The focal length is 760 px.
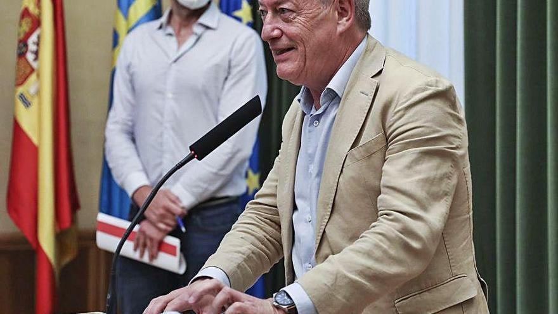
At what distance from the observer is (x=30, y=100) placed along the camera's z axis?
3.85m

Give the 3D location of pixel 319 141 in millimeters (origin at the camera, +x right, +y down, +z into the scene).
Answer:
(89, -35, 1682)

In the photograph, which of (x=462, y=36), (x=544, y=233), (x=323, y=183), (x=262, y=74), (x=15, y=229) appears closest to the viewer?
(x=323, y=183)

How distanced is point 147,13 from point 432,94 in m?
2.66

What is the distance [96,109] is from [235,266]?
2.95m

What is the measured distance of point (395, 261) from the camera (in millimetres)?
1392

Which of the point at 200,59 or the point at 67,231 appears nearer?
the point at 200,59

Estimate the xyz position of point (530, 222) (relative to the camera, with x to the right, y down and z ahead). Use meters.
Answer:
(0.83, 0.22, 2.52)

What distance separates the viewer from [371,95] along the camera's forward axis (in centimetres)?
158

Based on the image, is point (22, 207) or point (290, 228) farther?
point (22, 207)

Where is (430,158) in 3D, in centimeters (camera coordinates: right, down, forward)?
(29, 0, 145)

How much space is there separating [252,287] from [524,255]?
1686 mm

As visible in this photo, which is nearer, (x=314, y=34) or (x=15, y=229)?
(x=314, y=34)

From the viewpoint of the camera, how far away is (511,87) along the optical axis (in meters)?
2.65

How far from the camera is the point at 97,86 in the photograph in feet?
14.4

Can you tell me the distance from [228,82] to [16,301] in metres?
1.90

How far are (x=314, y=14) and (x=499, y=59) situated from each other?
1.24 metres

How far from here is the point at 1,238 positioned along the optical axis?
4250 mm

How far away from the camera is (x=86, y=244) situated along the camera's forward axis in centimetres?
432

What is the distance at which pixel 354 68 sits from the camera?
1.65 meters

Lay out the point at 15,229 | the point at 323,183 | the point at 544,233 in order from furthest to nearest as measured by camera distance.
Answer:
1. the point at 15,229
2. the point at 544,233
3. the point at 323,183

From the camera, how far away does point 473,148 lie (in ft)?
9.21

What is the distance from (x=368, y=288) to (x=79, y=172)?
3.28 meters
